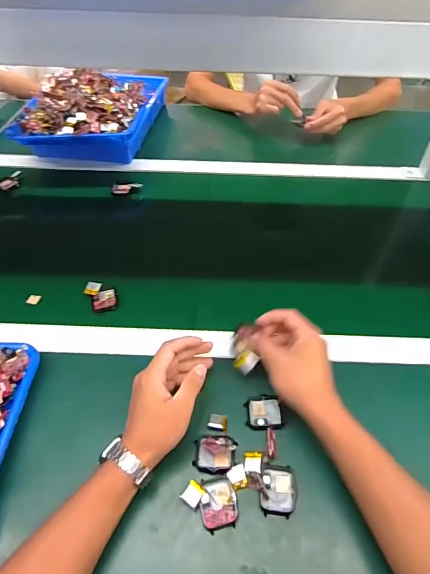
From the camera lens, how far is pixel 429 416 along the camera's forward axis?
0.555 metres

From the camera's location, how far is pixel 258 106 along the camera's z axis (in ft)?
2.754

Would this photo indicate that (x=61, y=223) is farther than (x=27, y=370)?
Yes

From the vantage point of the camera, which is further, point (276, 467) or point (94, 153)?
point (94, 153)

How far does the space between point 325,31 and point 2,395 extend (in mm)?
1205

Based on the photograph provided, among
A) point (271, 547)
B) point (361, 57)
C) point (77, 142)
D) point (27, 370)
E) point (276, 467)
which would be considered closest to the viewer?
point (271, 547)

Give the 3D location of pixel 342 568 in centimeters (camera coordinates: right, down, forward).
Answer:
(12.2, 26.5, 39.1)

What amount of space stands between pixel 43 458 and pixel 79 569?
0.153m

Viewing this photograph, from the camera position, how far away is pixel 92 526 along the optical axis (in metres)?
0.372

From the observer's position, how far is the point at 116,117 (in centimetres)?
72.8

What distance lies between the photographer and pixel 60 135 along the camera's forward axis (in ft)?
2.317

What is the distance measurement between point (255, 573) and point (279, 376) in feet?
0.594

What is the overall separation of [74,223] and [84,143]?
1.728 feet

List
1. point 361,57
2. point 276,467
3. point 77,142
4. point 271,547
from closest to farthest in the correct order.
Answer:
point 271,547 → point 276,467 → point 77,142 → point 361,57

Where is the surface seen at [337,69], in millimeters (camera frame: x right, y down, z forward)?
(378, -673, 1107)

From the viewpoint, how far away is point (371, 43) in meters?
1.013

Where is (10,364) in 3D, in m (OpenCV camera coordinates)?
(-0.248, 0.092, 0.486)

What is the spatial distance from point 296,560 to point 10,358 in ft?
1.267

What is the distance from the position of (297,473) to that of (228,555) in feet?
0.337

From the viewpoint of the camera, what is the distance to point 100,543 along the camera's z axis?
1.244ft

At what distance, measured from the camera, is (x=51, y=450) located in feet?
1.608

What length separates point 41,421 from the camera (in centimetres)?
48.9

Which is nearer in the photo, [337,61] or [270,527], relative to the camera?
[270,527]
